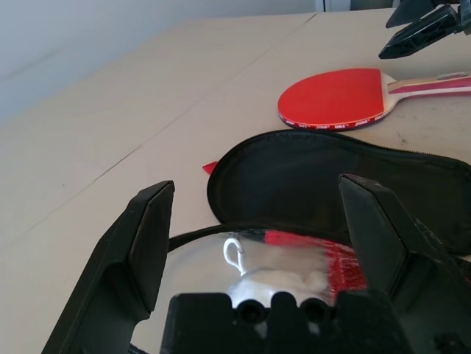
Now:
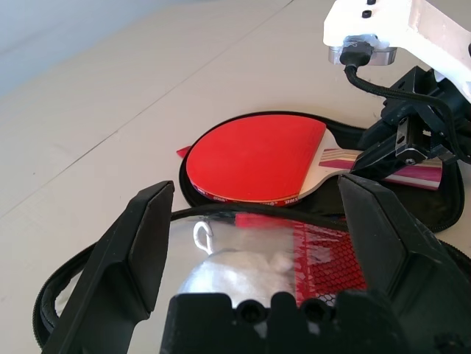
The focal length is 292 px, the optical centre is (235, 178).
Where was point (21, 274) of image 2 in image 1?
[56, 285]
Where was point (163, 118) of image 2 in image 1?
[187, 133]
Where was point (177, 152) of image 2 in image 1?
[203, 167]
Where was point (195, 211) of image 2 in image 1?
[225, 227]
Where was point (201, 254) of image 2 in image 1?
[233, 271]
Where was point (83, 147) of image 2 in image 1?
[110, 160]
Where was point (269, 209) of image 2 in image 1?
[299, 228]
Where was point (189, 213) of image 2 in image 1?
[220, 230]
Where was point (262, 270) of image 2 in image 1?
[299, 289]
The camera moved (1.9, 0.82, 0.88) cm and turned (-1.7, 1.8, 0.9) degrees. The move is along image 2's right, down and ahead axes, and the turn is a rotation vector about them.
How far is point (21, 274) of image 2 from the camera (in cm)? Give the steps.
Same point in image 1: (56, 285)
Lens distortion: small
Without the rotation = (56, 285) rotated by (1.7, -1.8, -0.9) degrees = (47, 280)
Shift in x = 47 - 21 = 26 px
Pixels from centre = 47 - 235 = -188 px
Depth = (focal length × move right - pixels from centre × move ahead) / shift = (292 × 1.9 - (-188) × 0.88) / 26 = (554.8 - (-165.44)) / 26 = 720.24 / 26 = 27.7 cm
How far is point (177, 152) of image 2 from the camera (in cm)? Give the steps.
Same point in image 1: (203, 167)
Lens distortion: small
Without the rotation = (203, 167) rotated by (1.7, -1.8, -0.9) degrees = (193, 159)
Shift in x = 193 - 177 = 16 px
Pixels from centre = 193 - 235 = -42 px
Depth = (focal length × move right - pixels from centre × move ahead) / shift = (292 × 1.9 - (-42) × 0.88) / 16 = (554.8 - (-36.96)) / 16 = 591.76 / 16 = 37.0 cm
